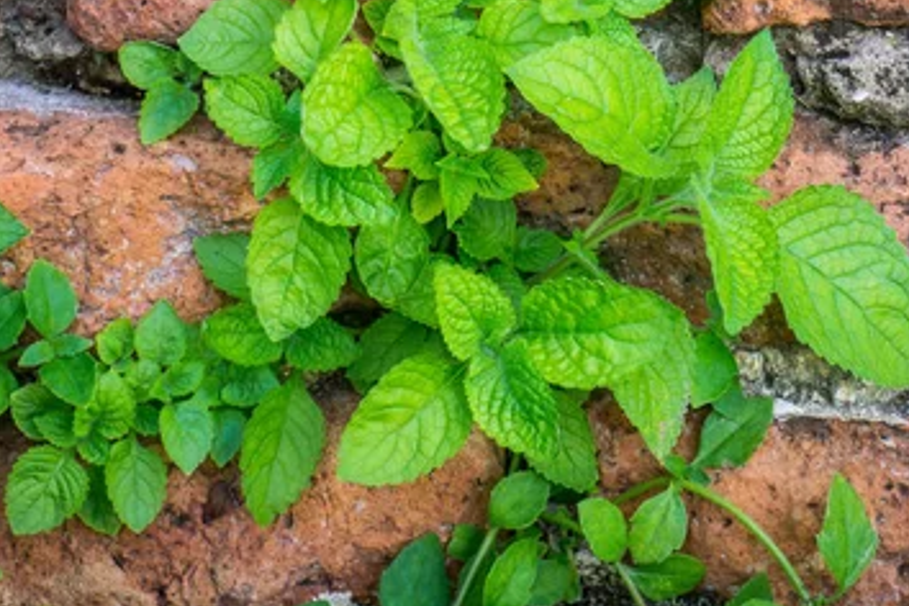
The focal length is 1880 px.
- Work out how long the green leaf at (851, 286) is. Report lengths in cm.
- about 5.5 centimeters
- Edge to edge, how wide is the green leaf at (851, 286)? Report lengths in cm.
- about 3.3 centimeters
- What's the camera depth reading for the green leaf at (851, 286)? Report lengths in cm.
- about 46.1 centimeters
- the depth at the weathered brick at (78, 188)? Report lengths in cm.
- about 48.5 centimeters
